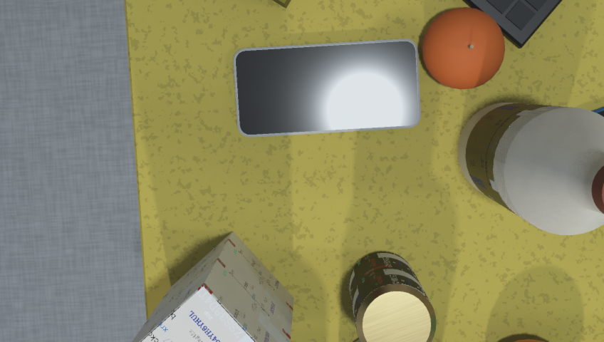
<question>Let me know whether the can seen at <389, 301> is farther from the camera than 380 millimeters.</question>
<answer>yes</answer>
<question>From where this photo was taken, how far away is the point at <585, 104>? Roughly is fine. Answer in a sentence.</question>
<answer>The point at <585, 104> is at a depth of 748 millimeters.</answer>
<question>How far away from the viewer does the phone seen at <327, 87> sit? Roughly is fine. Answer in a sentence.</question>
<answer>The phone seen at <327, 87> sits 741 millimeters from the camera.</answer>
